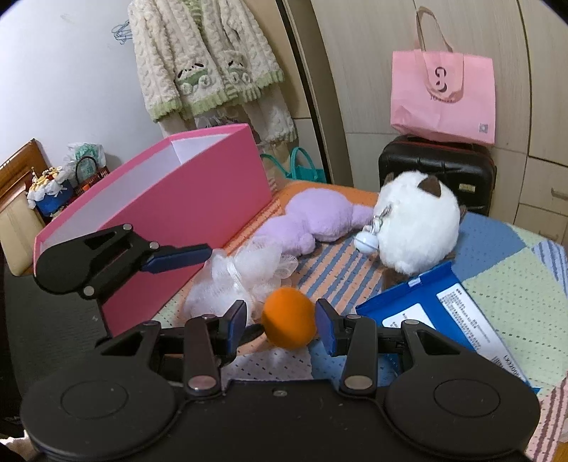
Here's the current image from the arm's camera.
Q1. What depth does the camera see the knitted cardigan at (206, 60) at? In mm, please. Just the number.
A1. 756

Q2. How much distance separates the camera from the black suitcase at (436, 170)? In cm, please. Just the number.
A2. 59.7

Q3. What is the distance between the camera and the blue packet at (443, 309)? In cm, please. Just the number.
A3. 14.7

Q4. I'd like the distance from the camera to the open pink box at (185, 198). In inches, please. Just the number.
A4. 9.8

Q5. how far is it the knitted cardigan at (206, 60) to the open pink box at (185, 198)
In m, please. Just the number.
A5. 0.825

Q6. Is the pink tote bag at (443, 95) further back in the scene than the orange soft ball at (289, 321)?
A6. yes

